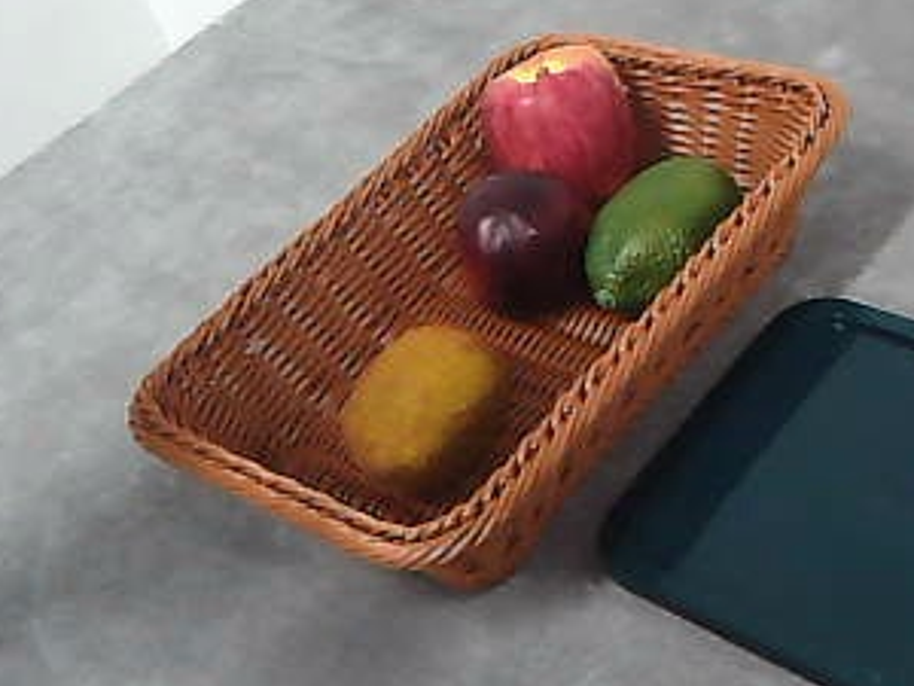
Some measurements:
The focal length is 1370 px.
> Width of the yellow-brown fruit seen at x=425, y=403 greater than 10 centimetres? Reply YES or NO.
NO
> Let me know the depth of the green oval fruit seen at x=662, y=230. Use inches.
About 22.2 inches.
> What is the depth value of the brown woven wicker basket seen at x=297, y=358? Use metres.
Around 0.605 metres.
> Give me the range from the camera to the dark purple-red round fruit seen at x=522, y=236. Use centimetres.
It's about 57.8 centimetres away.
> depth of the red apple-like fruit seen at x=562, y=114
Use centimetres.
I'd say 60.9 centimetres.
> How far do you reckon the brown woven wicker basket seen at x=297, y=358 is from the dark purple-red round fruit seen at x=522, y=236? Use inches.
4.6 inches
